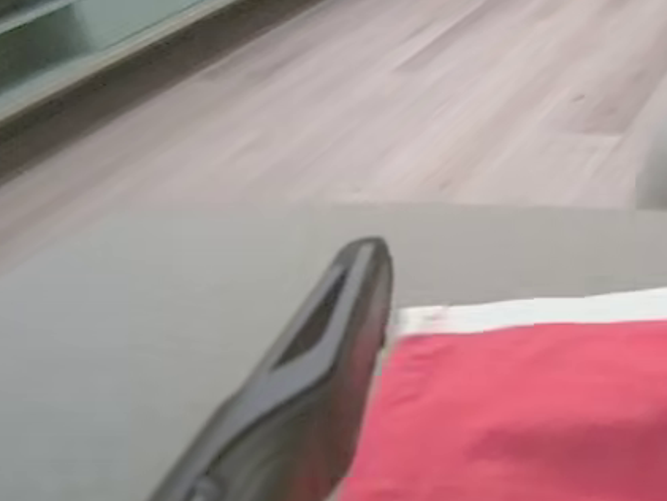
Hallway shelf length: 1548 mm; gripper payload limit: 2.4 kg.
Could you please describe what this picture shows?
A dark gripper finger reaches over a plain grey surface beside a pinkish-red item with a white edge, with a blurry wood-look floor in the background.
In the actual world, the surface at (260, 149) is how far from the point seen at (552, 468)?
1.544 metres.
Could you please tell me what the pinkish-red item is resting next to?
It is next to the dark gripper finger.
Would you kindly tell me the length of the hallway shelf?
1548 mm
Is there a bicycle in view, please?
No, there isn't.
